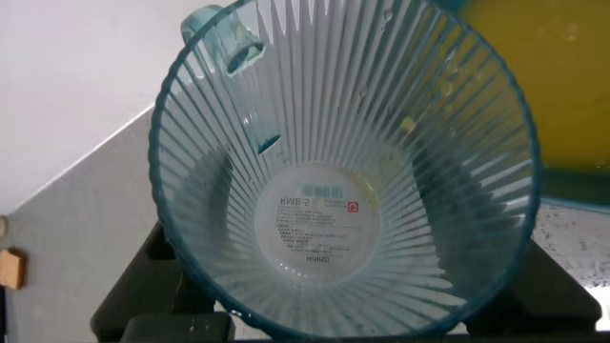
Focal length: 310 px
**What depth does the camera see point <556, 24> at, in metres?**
0.258 m

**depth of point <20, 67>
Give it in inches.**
15.6 in

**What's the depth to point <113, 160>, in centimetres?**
62.7 cm

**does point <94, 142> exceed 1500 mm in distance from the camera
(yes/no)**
No

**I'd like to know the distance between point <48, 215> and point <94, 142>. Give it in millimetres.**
318 mm

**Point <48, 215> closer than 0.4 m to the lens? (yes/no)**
No

